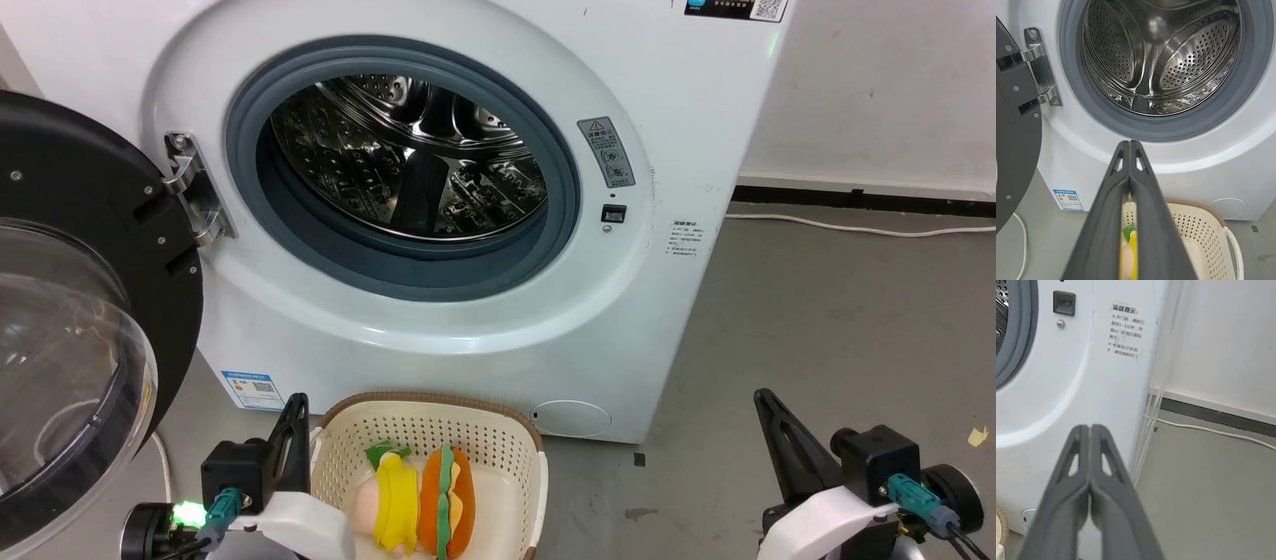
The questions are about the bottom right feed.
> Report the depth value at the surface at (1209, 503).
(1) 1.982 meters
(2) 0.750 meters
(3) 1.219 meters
2
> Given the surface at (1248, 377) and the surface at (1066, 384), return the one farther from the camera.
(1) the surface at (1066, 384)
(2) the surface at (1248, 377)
2
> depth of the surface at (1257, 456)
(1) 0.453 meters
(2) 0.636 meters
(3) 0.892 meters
3
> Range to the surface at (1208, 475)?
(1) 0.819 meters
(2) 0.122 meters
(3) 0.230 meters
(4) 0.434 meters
1
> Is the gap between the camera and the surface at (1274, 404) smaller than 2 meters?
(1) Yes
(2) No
1
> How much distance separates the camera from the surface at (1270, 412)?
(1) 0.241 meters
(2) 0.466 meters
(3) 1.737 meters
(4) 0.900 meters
4
